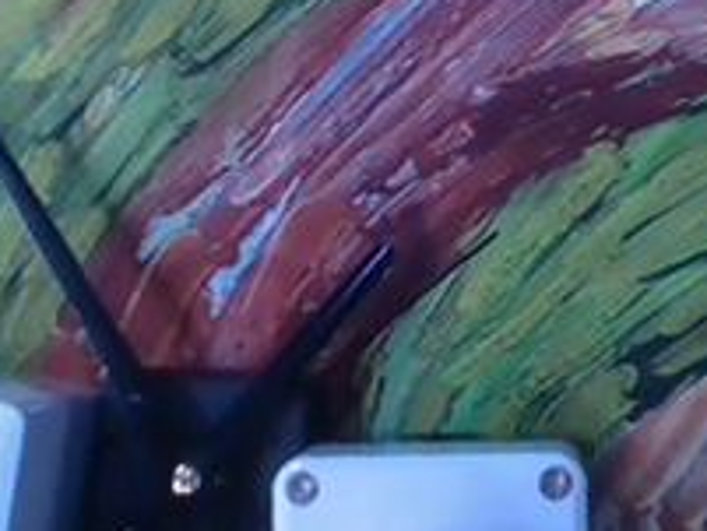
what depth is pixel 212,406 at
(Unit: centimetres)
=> 43 cm.
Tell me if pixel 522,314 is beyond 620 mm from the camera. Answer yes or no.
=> No.
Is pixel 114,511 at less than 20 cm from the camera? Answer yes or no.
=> No.
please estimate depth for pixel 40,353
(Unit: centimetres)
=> 44 cm.
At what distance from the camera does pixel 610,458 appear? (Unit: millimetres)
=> 423 mm.
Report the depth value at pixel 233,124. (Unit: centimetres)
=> 44 cm.
